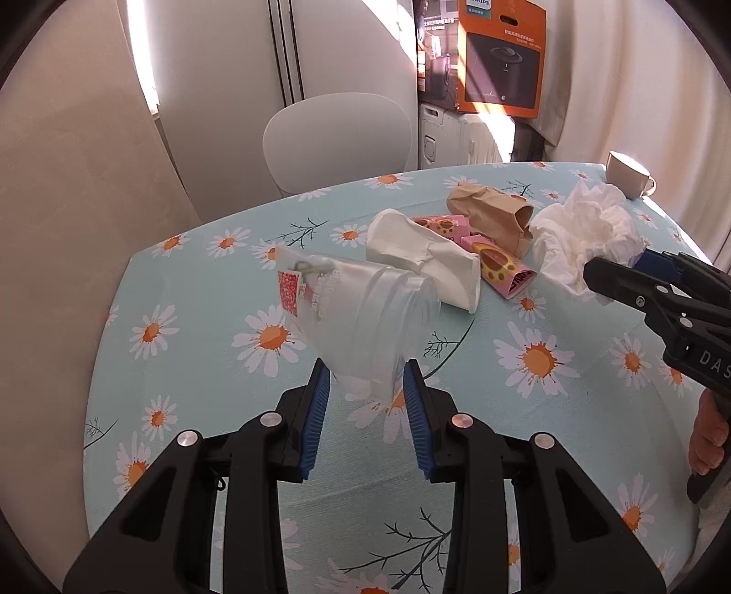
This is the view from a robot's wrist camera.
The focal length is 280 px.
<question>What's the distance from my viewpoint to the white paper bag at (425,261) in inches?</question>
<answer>Roughly 7.8 in.</answer>
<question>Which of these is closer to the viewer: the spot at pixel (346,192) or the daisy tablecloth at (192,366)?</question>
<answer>The daisy tablecloth at (192,366).</answer>
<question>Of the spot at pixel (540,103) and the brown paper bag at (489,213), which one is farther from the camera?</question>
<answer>The spot at pixel (540,103).</answer>
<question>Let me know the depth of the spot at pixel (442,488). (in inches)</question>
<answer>Roughly 4.9 in.</answer>
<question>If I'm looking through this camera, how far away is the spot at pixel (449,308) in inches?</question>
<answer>Roughly 8.2 in.</answer>
